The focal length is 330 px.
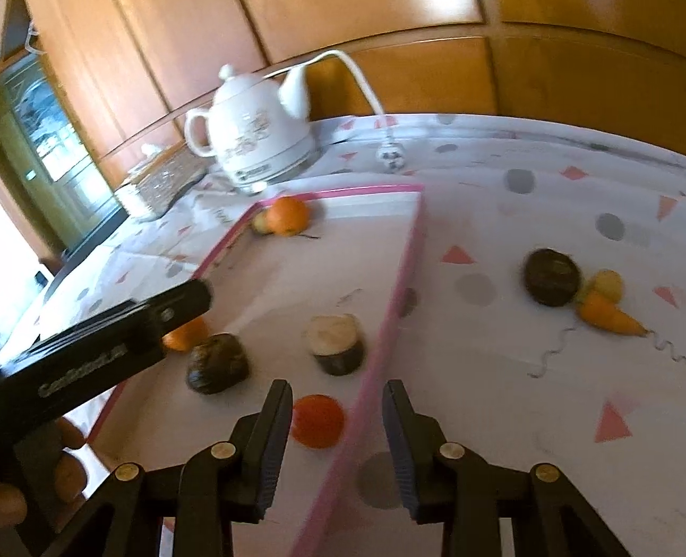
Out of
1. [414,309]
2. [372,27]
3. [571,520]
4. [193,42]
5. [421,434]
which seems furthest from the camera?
[193,42]

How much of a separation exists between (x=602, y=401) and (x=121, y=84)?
1168mm

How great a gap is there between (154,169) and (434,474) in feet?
2.173

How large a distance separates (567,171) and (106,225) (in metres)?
1.016

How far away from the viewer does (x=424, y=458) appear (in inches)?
2.81

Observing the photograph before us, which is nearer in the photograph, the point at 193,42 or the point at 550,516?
the point at 550,516

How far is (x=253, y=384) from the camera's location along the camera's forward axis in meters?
0.201

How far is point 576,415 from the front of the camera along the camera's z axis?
130 millimetres

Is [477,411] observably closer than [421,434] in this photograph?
No

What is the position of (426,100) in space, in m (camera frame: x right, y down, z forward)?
(0.122, -0.262, 0.415)

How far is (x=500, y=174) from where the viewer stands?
0.920 ft

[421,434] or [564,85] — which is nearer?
[421,434]

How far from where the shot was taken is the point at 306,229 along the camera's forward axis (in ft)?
1.050

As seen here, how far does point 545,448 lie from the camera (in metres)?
0.124

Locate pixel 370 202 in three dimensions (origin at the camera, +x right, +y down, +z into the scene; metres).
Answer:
(0.025, -0.071, 0.296)

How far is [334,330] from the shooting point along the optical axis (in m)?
0.184

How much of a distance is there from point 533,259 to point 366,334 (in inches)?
4.88

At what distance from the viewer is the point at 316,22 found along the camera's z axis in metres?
0.387

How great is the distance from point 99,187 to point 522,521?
4.470 m

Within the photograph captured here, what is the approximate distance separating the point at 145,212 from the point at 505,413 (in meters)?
0.661

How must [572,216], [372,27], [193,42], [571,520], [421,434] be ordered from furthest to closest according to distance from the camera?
1. [193,42]
2. [372,27]
3. [572,216]
4. [421,434]
5. [571,520]

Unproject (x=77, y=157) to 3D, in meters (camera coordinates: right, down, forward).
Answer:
(-3.253, -1.573, 2.833)

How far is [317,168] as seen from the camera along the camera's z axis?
1.447ft
